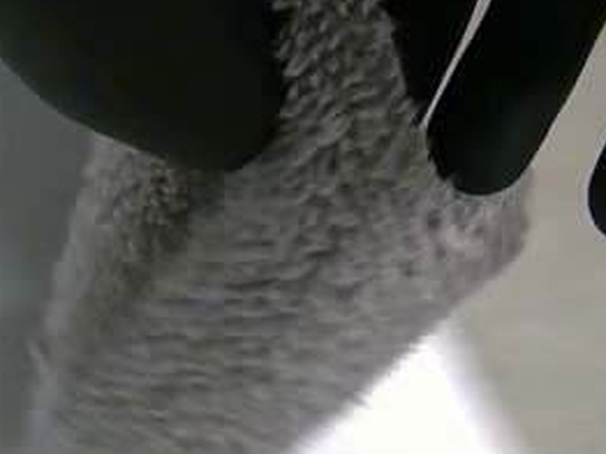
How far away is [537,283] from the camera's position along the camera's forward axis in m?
0.615

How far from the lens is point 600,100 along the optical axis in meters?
0.586

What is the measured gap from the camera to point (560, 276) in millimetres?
608

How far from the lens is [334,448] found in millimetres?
450

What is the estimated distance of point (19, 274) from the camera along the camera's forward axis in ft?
1.114

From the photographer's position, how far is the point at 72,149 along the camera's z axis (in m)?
0.400

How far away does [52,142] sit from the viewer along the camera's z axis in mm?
392

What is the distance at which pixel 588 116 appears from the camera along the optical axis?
0.590m

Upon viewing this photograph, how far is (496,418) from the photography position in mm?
635
